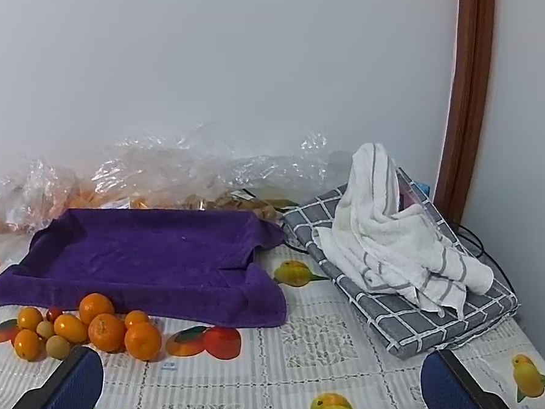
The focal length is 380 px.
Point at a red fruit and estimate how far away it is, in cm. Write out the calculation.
Pixel: (222, 343)
Edges: (203, 343), (240, 343)
Span in the image = 240 − 203 = 37 px
Actual span ≈ 4.1 cm
Distance from the camera = focal length × actual span ÷ span in the image = 380 × 4.1 ÷ 37 = 42.1 cm
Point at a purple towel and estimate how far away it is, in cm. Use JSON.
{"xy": [165, 263], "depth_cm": 52.0}
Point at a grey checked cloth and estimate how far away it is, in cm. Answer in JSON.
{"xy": [412, 332], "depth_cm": 37.3}
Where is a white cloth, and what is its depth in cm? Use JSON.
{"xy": [392, 249], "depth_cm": 44.1}
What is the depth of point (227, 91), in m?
0.626
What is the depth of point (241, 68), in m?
0.607
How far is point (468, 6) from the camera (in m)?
0.513
